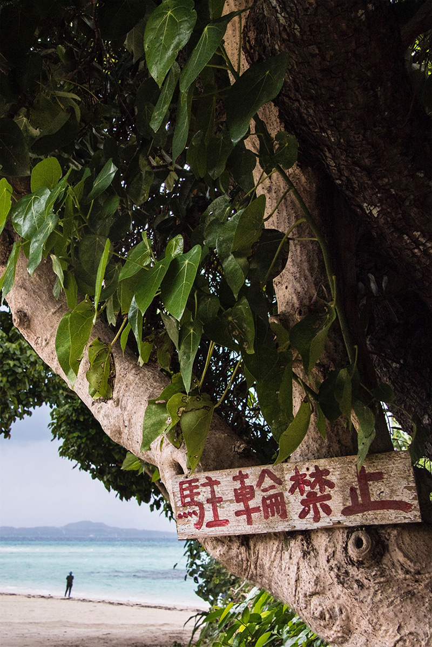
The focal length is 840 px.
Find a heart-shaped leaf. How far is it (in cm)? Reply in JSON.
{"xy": [254, 93], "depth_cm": 131.2}
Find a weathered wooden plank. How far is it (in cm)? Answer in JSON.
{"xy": [297, 496], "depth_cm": 168.7}
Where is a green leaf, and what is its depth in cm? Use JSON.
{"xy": [272, 385], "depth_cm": 148.5}
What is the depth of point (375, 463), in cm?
163.1
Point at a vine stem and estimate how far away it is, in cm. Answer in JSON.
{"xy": [325, 262], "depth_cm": 156.3}
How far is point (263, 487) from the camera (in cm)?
172.1
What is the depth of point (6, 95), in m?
1.554
